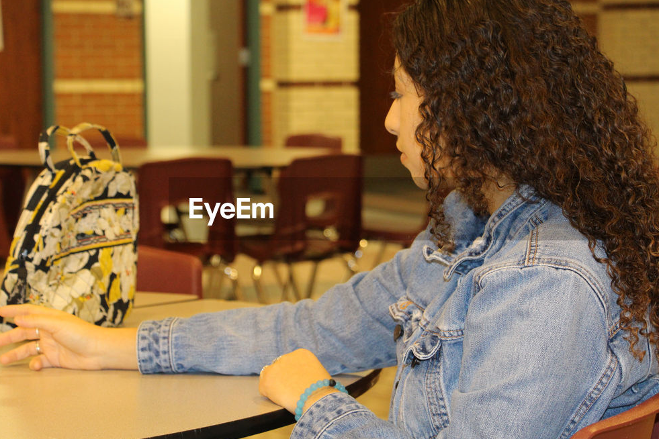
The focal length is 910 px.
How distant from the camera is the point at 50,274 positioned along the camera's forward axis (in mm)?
1492

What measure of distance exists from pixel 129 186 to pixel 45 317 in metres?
0.34

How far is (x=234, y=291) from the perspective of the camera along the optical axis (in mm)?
4167

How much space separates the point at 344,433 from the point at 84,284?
0.62m

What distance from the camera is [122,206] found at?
1.58 m

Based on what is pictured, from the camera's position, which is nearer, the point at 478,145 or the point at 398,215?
the point at 478,145

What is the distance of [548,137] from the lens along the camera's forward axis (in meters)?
0.99

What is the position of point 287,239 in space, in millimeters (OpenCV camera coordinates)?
(-178, 86, 3831)

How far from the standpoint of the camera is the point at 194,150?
514 centimetres

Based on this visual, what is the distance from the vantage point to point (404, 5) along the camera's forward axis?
1116 millimetres

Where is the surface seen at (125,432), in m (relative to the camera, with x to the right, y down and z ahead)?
(-0.25, 0.26, 1.10)

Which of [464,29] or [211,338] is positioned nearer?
[464,29]

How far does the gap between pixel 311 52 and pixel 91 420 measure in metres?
7.72

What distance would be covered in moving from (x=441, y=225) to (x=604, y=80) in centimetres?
35

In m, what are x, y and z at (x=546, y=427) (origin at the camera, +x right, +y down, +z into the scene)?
(0.22, 0.21, 0.92)

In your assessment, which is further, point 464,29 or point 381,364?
point 381,364

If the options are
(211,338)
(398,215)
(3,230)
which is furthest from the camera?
(398,215)

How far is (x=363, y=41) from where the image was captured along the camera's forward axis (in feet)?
30.9

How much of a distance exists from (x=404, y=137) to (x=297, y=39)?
767 centimetres

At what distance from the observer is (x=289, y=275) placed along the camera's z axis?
449 centimetres

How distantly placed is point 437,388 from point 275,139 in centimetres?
790

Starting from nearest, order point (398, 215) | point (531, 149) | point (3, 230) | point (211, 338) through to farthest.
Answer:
1. point (531, 149)
2. point (211, 338)
3. point (3, 230)
4. point (398, 215)

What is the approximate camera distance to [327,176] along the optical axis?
12.0 feet
